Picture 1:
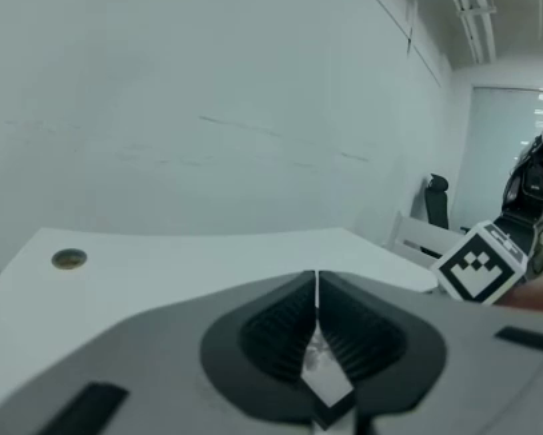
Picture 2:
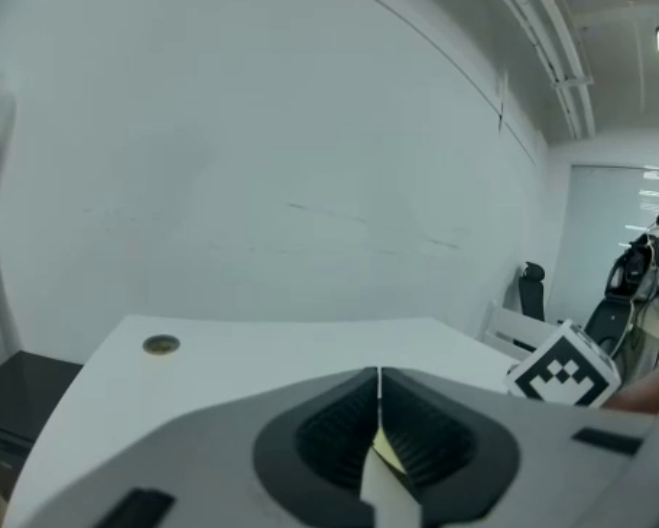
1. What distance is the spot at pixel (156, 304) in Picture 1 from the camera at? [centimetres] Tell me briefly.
It's 29.2 centimeters away.
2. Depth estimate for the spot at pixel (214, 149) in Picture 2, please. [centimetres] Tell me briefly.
Roughly 61.1 centimeters from the viewpoint.
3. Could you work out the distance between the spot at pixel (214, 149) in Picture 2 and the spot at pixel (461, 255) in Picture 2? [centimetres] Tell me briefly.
128.7 centimeters or so.
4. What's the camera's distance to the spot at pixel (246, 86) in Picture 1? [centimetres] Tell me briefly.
I'd say 64.5 centimeters.
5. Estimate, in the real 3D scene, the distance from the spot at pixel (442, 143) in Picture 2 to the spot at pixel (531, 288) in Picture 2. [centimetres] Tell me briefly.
Roughly 155.8 centimeters.
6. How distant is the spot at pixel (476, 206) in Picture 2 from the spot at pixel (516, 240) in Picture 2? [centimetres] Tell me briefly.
Around 77.9 centimeters, point to point.
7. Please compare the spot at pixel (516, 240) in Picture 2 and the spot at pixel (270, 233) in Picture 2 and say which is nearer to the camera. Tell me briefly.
The spot at pixel (270, 233) in Picture 2, I think.
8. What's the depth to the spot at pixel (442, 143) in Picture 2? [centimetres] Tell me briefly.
Estimated at 92.8 centimeters.
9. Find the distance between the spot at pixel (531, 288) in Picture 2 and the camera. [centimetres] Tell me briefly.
It's 140.9 centimeters away.
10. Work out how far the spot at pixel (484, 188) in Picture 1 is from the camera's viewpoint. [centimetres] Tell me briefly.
The spot at pixel (484, 188) in Picture 1 sits about 141.7 centimeters away.
